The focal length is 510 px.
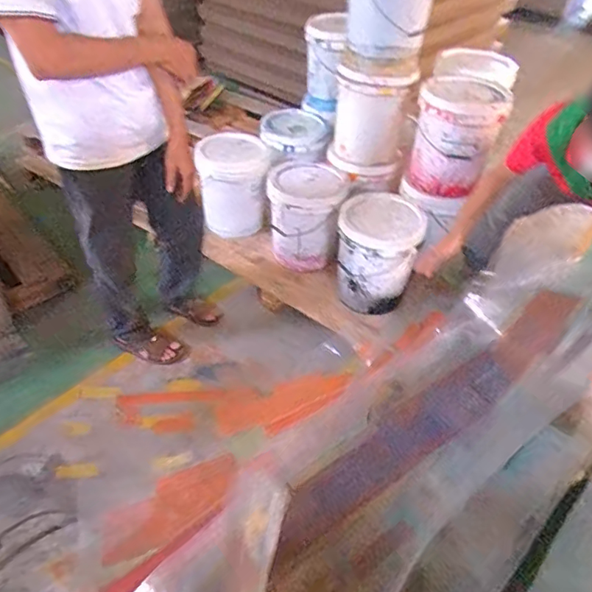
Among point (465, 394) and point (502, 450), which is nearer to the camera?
point (502, 450)

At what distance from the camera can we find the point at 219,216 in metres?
2.12

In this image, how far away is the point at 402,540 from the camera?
1.17m

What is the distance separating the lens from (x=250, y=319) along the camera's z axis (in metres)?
2.02

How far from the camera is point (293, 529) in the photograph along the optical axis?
1.22 m

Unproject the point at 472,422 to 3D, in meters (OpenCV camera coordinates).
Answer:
(0.483, 0.346, 1.391)

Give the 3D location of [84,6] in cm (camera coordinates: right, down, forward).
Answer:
(-42.9, -58.5, 102.9)

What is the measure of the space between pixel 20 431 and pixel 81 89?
3.495 feet

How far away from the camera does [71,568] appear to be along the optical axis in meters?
1.28

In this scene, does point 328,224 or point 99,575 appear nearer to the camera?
point 99,575

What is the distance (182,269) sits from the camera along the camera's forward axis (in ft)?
5.90

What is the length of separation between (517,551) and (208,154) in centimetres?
165.7

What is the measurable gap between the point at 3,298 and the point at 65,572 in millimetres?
937

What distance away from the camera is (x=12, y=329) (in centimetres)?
177.0

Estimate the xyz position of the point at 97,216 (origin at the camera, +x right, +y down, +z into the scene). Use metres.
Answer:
(-0.603, -0.241, 1.545)

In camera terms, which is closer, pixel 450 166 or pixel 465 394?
pixel 465 394

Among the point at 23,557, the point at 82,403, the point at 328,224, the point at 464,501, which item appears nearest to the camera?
the point at 464,501

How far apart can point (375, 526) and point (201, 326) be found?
3.071 ft

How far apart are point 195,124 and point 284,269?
1024 mm

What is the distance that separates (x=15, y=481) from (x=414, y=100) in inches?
71.35

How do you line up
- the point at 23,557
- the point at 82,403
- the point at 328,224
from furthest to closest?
1. the point at 328,224
2. the point at 82,403
3. the point at 23,557

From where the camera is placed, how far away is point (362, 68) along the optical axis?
1846mm

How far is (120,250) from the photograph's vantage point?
5.556 feet
